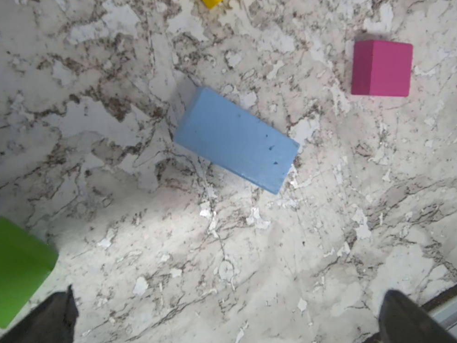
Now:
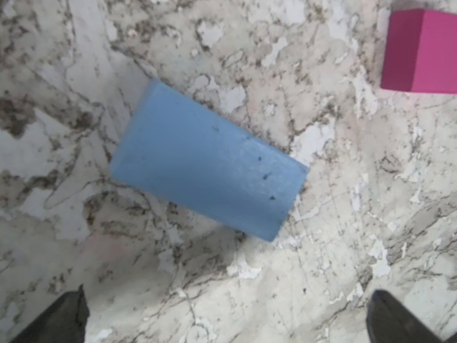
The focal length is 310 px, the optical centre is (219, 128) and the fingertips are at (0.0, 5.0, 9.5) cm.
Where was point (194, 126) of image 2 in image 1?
[225, 113]
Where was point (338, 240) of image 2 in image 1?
[327, 205]
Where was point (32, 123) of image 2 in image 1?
[129, 113]
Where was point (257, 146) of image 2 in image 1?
[265, 127]
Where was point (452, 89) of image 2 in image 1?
[399, 93]
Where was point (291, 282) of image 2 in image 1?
[293, 235]
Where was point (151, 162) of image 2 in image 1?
[200, 135]
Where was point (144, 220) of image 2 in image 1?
[191, 179]
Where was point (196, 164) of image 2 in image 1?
[226, 137]
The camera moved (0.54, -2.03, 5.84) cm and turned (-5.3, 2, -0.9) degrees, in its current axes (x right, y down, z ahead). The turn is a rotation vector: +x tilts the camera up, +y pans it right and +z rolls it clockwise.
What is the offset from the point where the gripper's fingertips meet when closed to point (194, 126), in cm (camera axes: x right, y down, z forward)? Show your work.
Match in image 1: (225, 113)
Lens distortion: small
Without the rotation = (225, 113) rotated by (5.3, -2, 0.9) degrees = (215, 84)
Shift in y = 84 - 126 = -42 px
Pixels from centre = 84 - 128 = -44 px
Depth = (focal length * move down - pixels from centre * move ahead) / shift = (310 * (-2.03) - (-44) * 5.84) / (-42) = (-629.3 - (-256.96)) / (-42) = -372.34 / (-42) = 8.9 cm
Right of the camera = (x - centre x) * depth / focal length = (194 - 219) * 8.9 / 310 = -0.7 cm
Down from the camera = (y - centre y) * depth / focal length = (126 - 128) * 8.9 / 310 = -0.1 cm
Offset = (right, down, depth) - fingertips = (-0.7, -0.1, 8.9) - (0.0, 5.0, 9.5) = (-0.7, -5.1, -0.6) cm
Between the fingers? no
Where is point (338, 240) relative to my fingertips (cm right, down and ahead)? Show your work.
Match in image 1: (327, 205)
Lens distortion: small
Without the rotation = (327, 205) rotated by (5.3, -2, 0.9) degrees = (312, 176)
Shift in y = 176 - 240 = -64 px
Pixels from centre = 176 - 128 = 48 px
Depth = (focal length * move down - pixels from centre * move ahead) / shift = (310 * (-2.03) - 48 * 5.84) / (-64) = (-629.3 - 280.32) / (-64) = -909.62 / (-64) = 14.2 cm
Right of the camera ~ 5.4 cm
Down from the camera ~ 4.8 cm
Offset = (right, down, depth) - fingertips = (5.4, 4.8, 14.2) - (0.0, 5.0, 9.5) = (5.4, -0.2, 4.7) cm
Between the fingers? no
